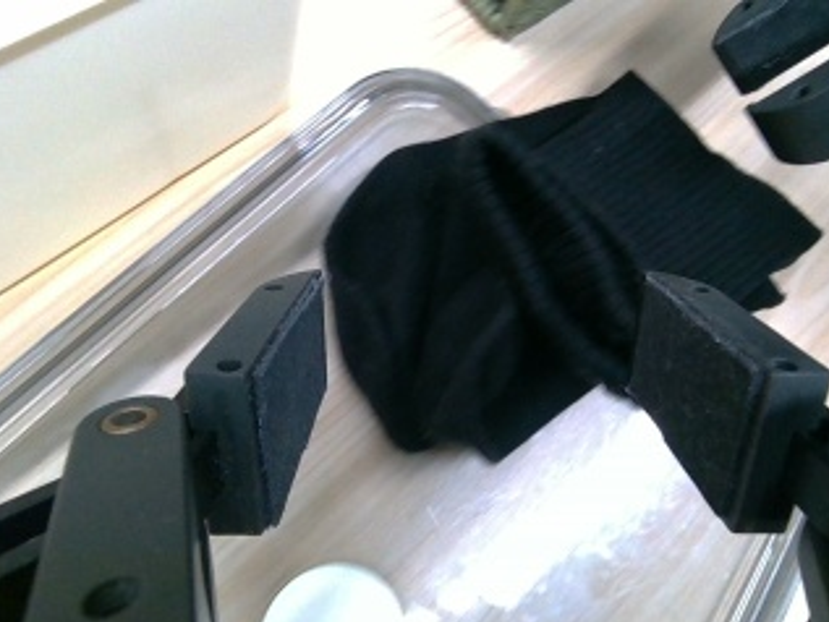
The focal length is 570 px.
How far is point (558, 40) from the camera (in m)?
0.214
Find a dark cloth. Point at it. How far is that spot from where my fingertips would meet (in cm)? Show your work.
Where the fingertips would meet: pixel (495, 323), depth: about 11.2 cm
Dark cloth: pixel (503, 228), depth: about 15.8 cm
Ahead = object depth - fingertip depth = 15.8 - 11.2 = 4.6 cm
Right of the fingertips: about 0.6 cm
Down from the fingertips: about -2.6 cm
Straight-line distance = sqrt(ahead^2 + right^2 + down^2) = sqrt(4.6^2 + 0.6^2 + (-2.6)^2) = 5.3 cm
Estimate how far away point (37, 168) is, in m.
0.114
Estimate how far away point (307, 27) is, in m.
0.188
